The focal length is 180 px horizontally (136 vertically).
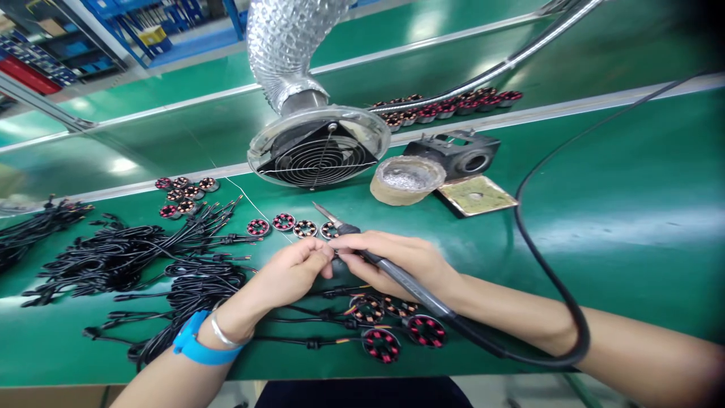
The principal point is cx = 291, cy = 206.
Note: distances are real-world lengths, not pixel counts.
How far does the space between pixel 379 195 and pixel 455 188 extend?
105mm

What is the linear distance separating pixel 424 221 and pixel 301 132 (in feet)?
0.769

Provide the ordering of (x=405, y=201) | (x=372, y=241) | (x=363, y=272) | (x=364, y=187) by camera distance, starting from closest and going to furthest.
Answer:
1. (x=372, y=241)
2. (x=363, y=272)
3. (x=405, y=201)
4. (x=364, y=187)

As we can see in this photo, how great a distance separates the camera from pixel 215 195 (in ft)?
1.237

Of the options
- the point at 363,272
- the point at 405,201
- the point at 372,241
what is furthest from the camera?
the point at 405,201

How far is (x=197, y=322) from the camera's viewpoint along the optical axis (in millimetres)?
186

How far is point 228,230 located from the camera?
31.6 centimetres

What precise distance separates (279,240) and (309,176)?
13.9 cm

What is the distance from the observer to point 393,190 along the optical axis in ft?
0.790

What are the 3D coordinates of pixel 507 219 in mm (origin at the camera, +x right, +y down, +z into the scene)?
(285, 22, 238)

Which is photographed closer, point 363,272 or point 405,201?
point 363,272

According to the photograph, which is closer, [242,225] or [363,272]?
[363,272]

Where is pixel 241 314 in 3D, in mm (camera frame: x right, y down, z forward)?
(-47, 135, 170)

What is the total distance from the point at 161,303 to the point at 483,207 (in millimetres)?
483

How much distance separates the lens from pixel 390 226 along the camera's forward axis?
10.42 inches

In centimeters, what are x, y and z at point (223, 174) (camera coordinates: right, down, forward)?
(-14.6, -9.3, 38.5)

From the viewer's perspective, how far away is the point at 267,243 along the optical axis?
0.946ft

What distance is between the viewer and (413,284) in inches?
5.68

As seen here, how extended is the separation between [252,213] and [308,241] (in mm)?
137

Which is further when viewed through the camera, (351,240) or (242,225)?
(242,225)

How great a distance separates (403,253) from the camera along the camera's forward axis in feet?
0.495

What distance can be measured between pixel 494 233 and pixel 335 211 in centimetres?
20.1

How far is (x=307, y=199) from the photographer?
314 millimetres
